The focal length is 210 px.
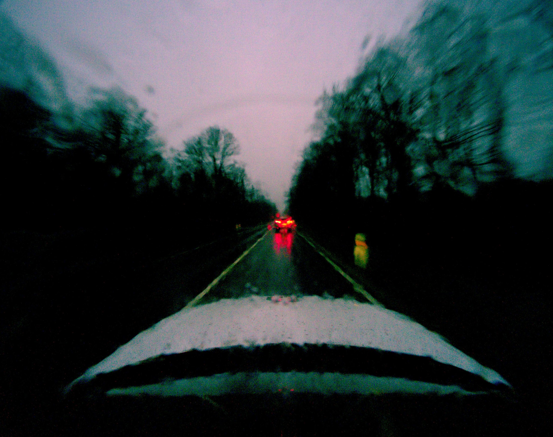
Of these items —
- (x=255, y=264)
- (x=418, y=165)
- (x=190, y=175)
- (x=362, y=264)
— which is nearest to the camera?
(x=362, y=264)

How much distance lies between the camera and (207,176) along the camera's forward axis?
107 ft

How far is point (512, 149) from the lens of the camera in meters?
10.1

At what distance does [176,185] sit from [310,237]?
2021 centimetres

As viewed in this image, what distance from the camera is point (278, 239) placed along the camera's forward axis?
22.5 m

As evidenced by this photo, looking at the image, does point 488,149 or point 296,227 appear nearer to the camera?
point 488,149

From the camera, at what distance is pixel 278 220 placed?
22.5 metres

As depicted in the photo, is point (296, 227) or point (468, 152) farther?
point (296, 227)

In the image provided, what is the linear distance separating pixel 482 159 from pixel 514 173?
2.48m

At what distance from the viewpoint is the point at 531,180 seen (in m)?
10.5

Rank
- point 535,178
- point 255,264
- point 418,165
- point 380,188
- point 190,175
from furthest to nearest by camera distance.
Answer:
point 190,175
point 380,188
point 418,165
point 535,178
point 255,264

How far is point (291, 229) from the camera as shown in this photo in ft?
73.9

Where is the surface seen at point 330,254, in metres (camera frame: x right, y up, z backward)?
(2.11, -1.53, -8.74)

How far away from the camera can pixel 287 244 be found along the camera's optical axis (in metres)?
22.5

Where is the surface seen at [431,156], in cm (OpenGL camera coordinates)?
(793, 311, -1083)

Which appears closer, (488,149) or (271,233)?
(488,149)

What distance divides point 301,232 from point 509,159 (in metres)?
14.7

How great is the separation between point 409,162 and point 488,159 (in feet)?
12.3

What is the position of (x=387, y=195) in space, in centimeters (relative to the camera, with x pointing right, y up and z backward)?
(897, 182, -1740)

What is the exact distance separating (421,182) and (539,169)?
5.25 metres

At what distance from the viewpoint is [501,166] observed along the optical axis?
1047 cm

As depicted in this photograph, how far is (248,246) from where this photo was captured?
34.1 ft

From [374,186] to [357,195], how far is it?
3.12m
